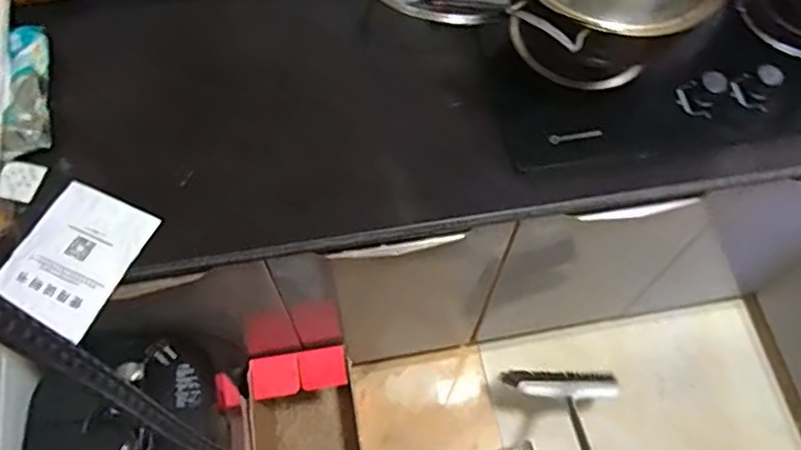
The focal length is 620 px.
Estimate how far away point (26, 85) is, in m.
0.860
